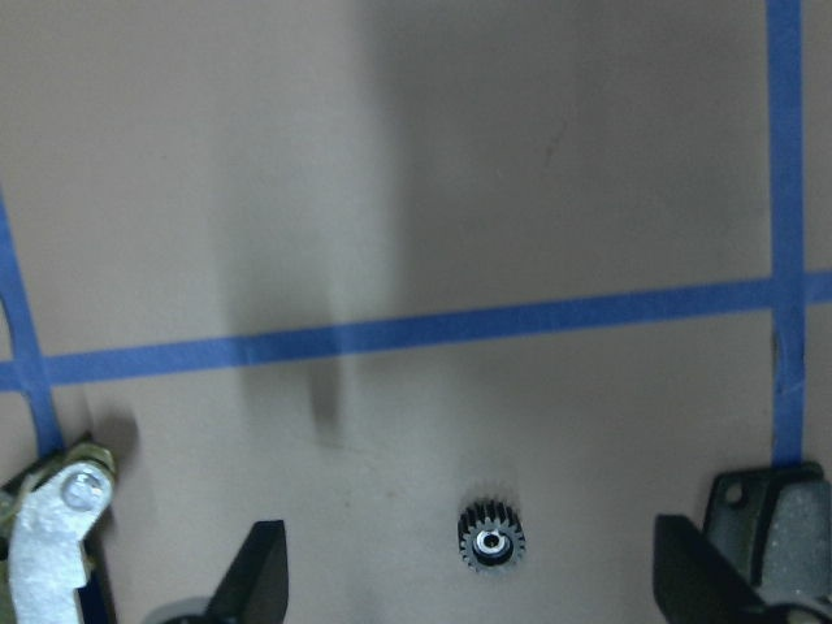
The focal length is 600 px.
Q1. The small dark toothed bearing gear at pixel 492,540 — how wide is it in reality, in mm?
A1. Best guess: 21 mm.

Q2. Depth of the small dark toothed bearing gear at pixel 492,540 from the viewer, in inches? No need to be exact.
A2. 8 in from the camera.

